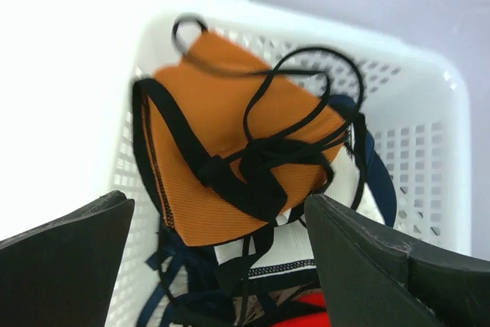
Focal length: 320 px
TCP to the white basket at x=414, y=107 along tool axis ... 0.12 meters
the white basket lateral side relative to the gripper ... Right
